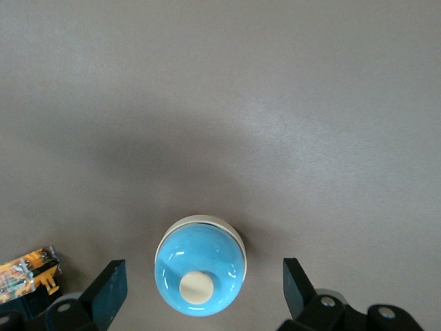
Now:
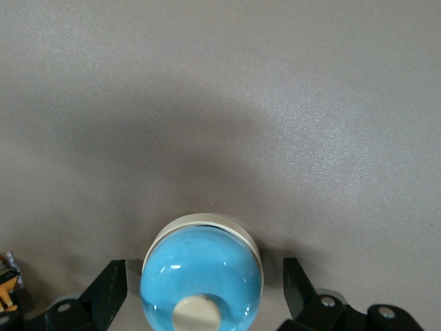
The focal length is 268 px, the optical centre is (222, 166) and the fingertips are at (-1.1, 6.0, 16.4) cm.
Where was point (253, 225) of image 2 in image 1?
[239, 223]
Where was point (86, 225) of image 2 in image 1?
[111, 223]
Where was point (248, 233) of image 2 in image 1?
[235, 229]
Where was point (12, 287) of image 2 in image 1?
[53, 273]
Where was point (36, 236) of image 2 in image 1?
[72, 233]
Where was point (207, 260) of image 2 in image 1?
[204, 248]
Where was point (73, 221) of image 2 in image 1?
[101, 221]
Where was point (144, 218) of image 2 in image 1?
[156, 218]
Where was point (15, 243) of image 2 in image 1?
[55, 239]
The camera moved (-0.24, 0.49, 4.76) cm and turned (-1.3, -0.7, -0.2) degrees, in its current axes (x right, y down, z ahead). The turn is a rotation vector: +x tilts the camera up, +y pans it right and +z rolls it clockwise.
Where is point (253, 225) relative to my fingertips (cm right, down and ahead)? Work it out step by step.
Match in image 1: (239, 223)
Lens distortion: small, but the shift is too small to rely on once the turn is undone
Depth ≈ 14.5 cm
Right of the camera = (x - centre x) * depth / focal length = (253 - 222) * 14.5 / 268 = 1.7 cm
Down from the camera = (y - centre y) * depth / focal length = (225 - 166) * 14.5 / 268 = 3.2 cm
Offset = (right, down, depth) - fingertips = (1.7, 3.2, 14.5) - (-1.1, 6.0, 16.4) = (2.8, -2.8, -1.9) cm
Is that point where the fingertips would close? no
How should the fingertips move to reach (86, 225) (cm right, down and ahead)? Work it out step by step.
Match in image 1: (111, 223)
Lens distortion: small
With the camera's turn undone = (111, 223) rotated by (1.3, 0.7, 0.2) degrees = (115, 216)
Parallax in x = 115 - 86 = 29 px
Pixels from centre = 115 - 222 = -107 px
Depth = (focal length * move right - pixels from centre * move ahead) / parallax = (268 * (-0.24) - (-107) * 4.76) / 29 = (-64.32 - (-509.32)) / 29 = 445 / 29 = 15.3 cm
Right of the camera = (x - centre x) * depth / focal length = (86 - 222) * 15.3 / 268 = -7.8 cm
Down from the camera = (y - centre y) * depth / focal length = (225 - 166) * 15.3 / 268 = 3.4 cm
Offset = (right, down, depth) - fingertips = (-7.8, 3.4, 15.3) - (-1.1, 6.0, 16.4) = (-6.7, -2.6, -1.1) cm
Is that point where the fingertips would close? no
